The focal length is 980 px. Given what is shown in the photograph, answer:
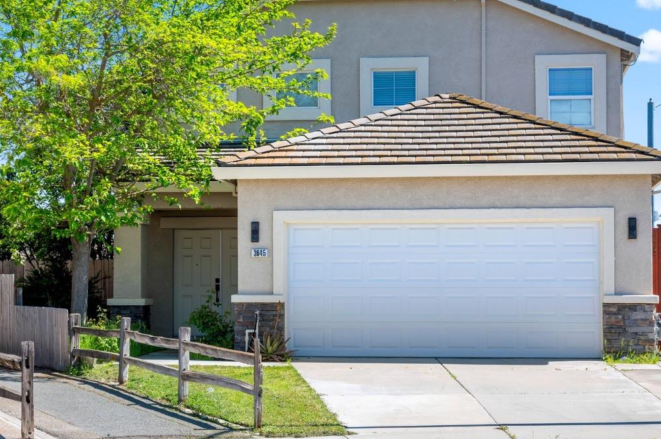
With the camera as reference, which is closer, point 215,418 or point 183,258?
point 215,418

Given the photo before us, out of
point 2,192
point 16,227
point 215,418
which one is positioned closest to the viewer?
point 215,418

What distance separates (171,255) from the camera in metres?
20.1

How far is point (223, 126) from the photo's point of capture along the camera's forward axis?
1912 cm

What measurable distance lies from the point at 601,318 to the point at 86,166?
340 inches

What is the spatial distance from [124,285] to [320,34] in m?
6.38

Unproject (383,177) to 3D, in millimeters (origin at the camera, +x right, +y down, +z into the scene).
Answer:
(880, -693, 16194)

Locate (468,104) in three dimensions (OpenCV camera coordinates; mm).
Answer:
(2594, -2159, 18398)

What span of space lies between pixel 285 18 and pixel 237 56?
478cm

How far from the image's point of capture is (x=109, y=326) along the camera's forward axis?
1763 cm

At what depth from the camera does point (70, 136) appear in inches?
606

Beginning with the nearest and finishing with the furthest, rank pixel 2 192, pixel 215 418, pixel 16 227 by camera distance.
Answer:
pixel 215 418 → pixel 2 192 → pixel 16 227

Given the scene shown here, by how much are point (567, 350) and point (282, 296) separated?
4.77 m

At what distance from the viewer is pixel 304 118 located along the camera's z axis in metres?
20.7

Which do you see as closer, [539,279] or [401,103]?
[539,279]

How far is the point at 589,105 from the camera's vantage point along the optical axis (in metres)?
20.6

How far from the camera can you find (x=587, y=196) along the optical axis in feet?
52.9

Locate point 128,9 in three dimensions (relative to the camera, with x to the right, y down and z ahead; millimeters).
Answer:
(-3339, -3464, 15977)

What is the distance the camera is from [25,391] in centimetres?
1029

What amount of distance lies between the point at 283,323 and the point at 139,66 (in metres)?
4.87

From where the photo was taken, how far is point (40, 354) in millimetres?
15396

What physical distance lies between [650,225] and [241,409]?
784 centimetres
